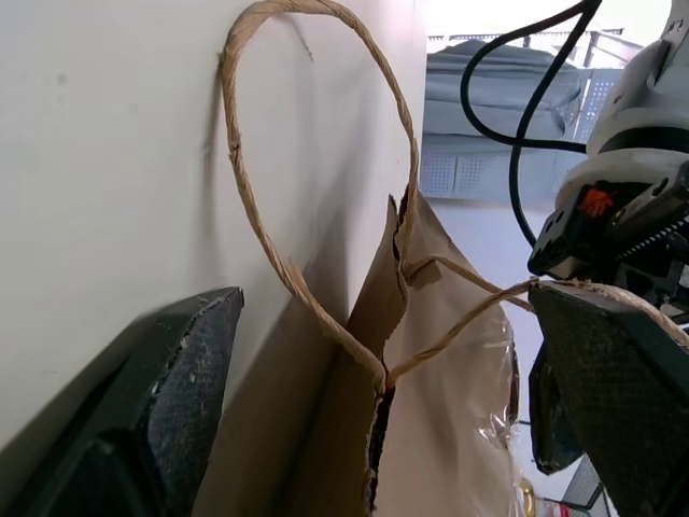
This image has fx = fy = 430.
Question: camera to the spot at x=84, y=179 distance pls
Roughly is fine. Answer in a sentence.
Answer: The photo places the spot at x=84, y=179 at a depth of 7 cm.

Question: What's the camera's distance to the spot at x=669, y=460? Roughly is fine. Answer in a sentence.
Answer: The distance between the lens and the spot at x=669, y=460 is 6 cm.

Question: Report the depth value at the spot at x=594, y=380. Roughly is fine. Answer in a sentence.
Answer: In camera coordinates, the spot at x=594, y=380 has a depth of 8 cm.

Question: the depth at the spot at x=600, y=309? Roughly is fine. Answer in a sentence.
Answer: The camera sees the spot at x=600, y=309 at a depth of 8 cm.

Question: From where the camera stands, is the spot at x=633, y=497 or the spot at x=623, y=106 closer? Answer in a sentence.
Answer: The nearer to the camera, of the spot at x=633, y=497 and the spot at x=623, y=106, is the spot at x=633, y=497.

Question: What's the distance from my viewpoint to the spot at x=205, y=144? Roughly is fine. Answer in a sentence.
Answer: The camera is separated from the spot at x=205, y=144 by 10 cm.

